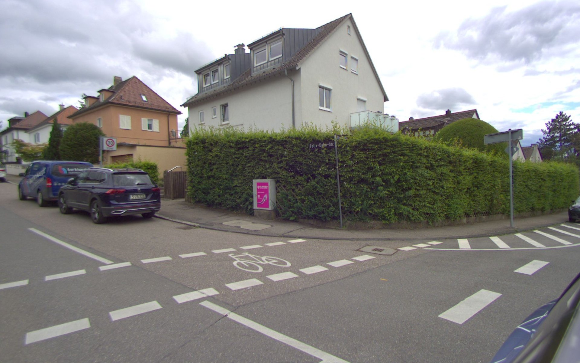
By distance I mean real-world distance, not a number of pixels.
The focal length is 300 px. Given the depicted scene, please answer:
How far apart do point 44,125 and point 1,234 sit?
157 feet

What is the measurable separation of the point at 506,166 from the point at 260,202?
11.5 meters

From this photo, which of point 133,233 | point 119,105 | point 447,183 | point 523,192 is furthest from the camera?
point 119,105

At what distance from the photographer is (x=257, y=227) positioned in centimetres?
878

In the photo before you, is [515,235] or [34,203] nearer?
[515,235]

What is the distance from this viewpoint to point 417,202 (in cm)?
996

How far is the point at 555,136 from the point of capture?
2925 inches

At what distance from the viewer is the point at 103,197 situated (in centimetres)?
885

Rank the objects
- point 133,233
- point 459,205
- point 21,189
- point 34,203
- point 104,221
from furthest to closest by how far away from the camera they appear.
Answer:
1. point 21,189
2. point 34,203
3. point 459,205
4. point 104,221
5. point 133,233

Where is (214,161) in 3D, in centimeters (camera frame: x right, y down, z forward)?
(-279, -62, 1172)

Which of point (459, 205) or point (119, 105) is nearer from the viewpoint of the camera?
point (459, 205)

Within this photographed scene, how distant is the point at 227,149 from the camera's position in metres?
11.1

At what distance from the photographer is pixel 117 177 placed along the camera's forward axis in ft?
30.4

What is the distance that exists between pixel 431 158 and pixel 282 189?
16.9 feet

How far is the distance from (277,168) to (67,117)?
131ft

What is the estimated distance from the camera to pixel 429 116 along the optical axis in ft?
147

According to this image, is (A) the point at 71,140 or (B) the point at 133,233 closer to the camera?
(B) the point at 133,233

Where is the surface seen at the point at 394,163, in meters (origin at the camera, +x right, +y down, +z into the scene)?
(3.38, -0.45, 9.39)

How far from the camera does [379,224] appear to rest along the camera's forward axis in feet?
31.4

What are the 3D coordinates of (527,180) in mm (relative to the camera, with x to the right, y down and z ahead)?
(13188, 144, 16394)

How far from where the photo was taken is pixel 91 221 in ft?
31.0

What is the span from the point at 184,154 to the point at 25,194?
27.4ft

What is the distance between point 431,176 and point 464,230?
194cm
